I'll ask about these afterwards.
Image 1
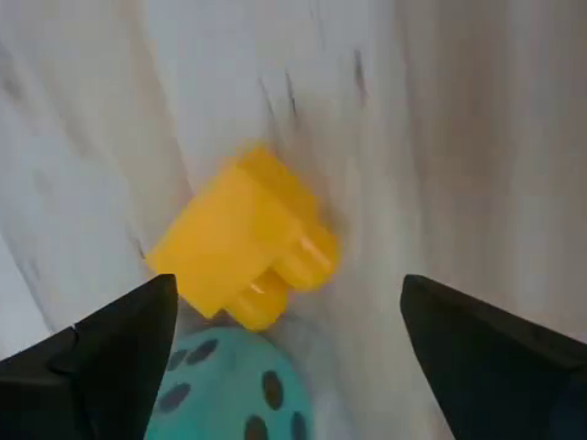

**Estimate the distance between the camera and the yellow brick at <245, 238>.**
5.9 inches

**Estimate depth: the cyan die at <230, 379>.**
6.8 inches

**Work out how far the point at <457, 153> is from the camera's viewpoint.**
6.1 inches

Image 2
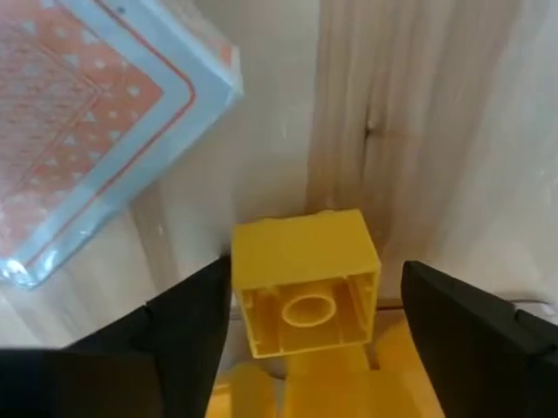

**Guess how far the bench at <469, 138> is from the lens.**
3.4 inches

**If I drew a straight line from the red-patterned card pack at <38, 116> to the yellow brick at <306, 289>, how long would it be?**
2.5 inches

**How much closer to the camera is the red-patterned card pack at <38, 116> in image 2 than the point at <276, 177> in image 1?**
4.0 inches

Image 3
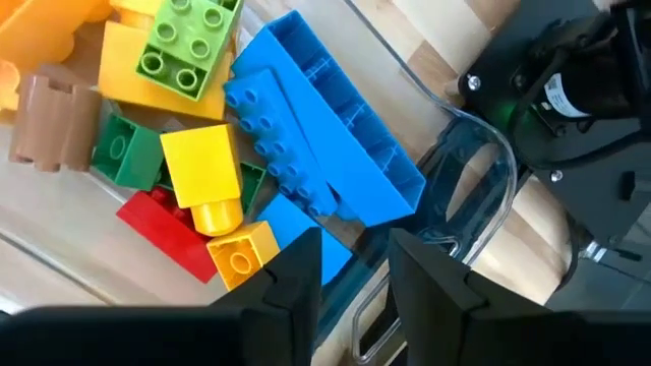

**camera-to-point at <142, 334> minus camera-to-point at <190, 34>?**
-4.8 inches

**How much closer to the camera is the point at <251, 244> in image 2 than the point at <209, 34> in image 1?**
2.6 inches

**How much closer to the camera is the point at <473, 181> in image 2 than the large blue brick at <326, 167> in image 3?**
3.7 inches

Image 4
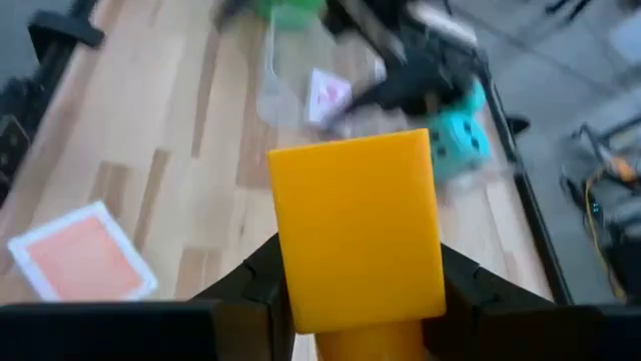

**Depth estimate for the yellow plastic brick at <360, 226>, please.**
2.6 inches

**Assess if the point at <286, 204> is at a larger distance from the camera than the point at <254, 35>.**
no

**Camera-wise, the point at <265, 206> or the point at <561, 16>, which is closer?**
the point at <265, 206>

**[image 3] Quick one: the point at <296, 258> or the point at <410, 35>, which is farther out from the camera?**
the point at <410, 35>

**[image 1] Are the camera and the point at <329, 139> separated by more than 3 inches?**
yes

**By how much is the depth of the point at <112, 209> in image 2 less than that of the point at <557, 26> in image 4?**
163.8 inches

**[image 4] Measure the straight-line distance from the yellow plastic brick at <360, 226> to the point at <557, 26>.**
220.2 inches

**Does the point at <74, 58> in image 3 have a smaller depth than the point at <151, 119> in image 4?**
yes

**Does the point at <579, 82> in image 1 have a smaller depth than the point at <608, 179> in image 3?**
yes

